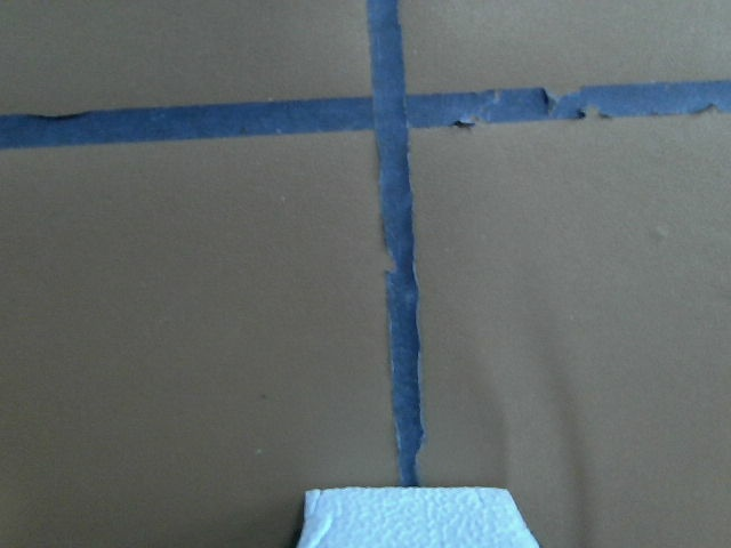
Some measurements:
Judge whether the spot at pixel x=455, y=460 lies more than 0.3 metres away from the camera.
no
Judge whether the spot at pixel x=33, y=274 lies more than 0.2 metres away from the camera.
no
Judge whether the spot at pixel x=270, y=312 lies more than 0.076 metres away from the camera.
yes
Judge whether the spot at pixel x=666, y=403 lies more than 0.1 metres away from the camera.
yes
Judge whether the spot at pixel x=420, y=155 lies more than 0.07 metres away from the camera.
yes
